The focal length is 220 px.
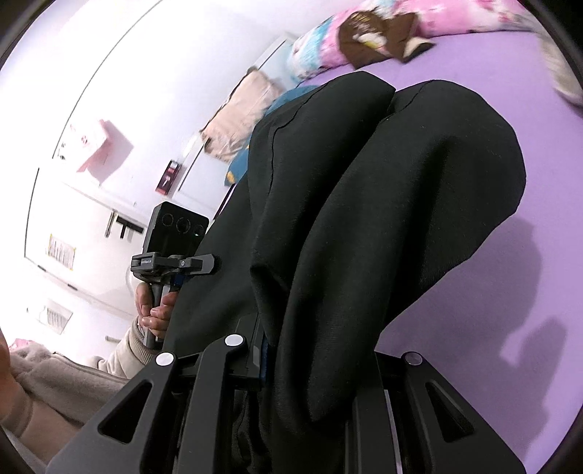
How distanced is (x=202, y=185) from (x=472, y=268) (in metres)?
1.392

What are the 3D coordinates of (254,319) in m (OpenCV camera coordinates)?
(-0.014, 0.033, 0.094)

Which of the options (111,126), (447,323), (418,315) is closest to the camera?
(447,323)

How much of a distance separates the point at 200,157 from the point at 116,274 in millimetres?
1060

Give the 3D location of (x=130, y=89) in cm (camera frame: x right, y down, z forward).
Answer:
(-102.1, -100.9, 94.0)

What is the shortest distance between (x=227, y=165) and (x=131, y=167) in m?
0.664

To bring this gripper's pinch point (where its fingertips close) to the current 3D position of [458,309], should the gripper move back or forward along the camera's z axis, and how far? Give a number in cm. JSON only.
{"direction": "forward", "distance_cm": 5.2}

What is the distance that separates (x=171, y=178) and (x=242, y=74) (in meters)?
0.825

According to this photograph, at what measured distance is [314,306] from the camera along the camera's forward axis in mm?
72

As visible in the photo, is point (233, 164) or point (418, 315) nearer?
point (418, 315)

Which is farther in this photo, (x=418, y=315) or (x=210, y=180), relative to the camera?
(x=210, y=180)

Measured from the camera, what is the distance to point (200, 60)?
104.1 cm

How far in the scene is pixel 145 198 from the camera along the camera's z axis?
125.4 cm

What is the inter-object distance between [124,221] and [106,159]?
46.1 cm

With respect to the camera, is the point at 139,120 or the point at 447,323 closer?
the point at 447,323

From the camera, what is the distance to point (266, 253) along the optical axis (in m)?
0.084

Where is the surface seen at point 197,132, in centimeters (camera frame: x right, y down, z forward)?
(-55.4, -68.7, 120.4)

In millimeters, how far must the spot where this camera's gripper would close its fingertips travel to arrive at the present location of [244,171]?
1029

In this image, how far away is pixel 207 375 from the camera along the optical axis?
0.199 ft

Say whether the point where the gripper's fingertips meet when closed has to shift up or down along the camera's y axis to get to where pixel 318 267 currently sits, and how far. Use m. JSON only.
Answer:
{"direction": "up", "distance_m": 0.029}

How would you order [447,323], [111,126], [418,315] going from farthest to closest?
[111,126]
[418,315]
[447,323]

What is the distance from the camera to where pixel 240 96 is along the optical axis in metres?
1.093

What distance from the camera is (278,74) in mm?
1169

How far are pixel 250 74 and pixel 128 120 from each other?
82.9 cm

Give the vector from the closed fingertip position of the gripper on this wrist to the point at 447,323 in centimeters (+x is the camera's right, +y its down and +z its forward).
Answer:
(17.2, 4.9, 5.8)

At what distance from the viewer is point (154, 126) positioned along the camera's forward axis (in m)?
1.104

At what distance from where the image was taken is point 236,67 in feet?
3.711
